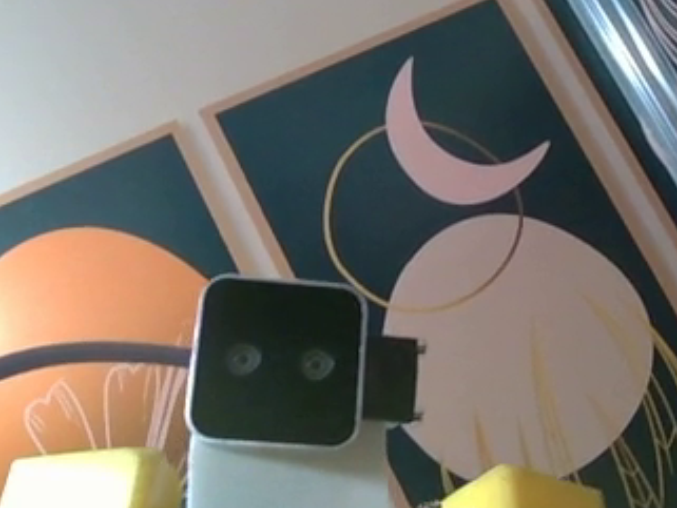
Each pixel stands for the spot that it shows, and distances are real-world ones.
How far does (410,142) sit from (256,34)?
0.18m

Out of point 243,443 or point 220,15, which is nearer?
point 243,443

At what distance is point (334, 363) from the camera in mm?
209

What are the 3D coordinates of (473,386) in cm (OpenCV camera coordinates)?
(12.4, 12.1, 75.4)

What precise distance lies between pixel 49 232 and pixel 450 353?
377 millimetres

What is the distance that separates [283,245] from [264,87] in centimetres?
15.6

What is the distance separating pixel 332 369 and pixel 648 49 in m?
0.70

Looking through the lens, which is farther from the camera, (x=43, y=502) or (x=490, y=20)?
(x=490, y=20)

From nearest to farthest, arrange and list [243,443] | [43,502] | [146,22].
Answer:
1. [43,502]
2. [243,443]
3. [146,22]

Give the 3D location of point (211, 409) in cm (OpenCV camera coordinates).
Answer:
(-2.9, 3.7, 19.9)

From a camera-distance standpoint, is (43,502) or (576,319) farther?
(576,319)

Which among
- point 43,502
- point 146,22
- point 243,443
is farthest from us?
point 146,22

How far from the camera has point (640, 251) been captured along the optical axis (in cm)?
78.2

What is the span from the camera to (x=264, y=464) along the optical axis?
19.9 cm

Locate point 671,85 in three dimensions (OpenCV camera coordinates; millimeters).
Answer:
(327, -166, 788)

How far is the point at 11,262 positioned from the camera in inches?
30.20

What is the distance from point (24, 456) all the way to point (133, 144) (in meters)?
0.29

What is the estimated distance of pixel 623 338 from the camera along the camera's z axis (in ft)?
2.51

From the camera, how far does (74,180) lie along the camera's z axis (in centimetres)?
78.4

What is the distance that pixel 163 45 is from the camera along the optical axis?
813 mm

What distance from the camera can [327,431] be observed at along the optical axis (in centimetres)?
20.2

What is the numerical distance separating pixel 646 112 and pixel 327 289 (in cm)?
67.8

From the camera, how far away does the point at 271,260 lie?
0.77m
